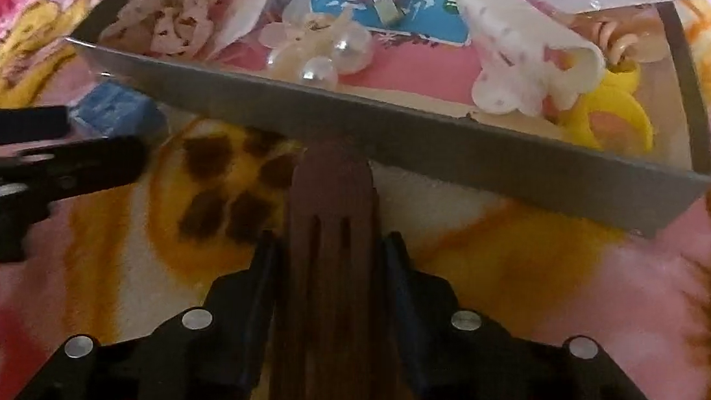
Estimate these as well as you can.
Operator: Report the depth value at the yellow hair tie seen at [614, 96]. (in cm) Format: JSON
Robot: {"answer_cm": 13.0}
